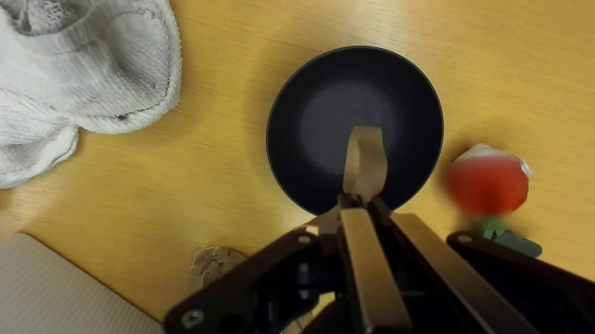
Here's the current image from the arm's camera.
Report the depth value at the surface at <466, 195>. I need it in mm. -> 374
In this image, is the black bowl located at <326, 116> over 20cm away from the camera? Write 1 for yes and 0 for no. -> 1
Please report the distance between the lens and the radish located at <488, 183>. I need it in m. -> 0.355
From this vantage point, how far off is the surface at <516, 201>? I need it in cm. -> 35.6
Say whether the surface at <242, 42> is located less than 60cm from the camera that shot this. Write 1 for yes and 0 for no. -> 1
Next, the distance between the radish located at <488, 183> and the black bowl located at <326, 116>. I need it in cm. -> 18.4
